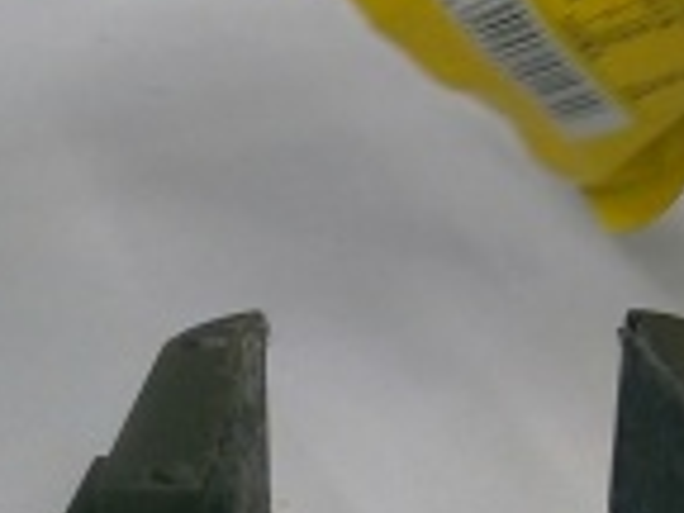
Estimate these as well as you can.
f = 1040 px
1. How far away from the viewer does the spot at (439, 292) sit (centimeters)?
21 cm or so.
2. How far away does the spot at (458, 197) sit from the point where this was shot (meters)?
I'd estimate 0.22 m.
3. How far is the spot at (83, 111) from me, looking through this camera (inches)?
It's about 10 in away.
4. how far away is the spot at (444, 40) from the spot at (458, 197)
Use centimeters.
~7 cm
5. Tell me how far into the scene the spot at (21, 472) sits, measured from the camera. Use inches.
It's about 7 in away.
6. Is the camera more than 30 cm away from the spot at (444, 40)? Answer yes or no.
No
